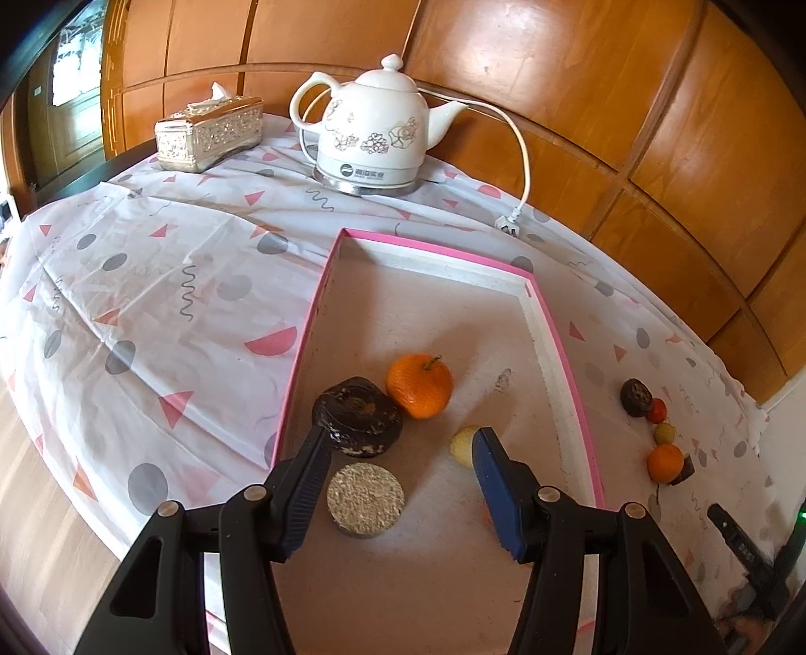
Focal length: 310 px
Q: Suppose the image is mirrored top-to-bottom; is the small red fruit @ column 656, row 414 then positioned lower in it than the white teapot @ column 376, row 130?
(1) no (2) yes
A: 1
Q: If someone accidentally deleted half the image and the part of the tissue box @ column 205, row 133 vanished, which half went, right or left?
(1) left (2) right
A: 1
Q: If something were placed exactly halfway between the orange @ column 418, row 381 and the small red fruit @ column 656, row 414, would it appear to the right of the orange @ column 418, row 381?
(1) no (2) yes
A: 2
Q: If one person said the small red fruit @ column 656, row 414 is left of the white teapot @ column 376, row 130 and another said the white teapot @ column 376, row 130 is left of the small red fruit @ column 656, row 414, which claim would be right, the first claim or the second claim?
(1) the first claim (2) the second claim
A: 2
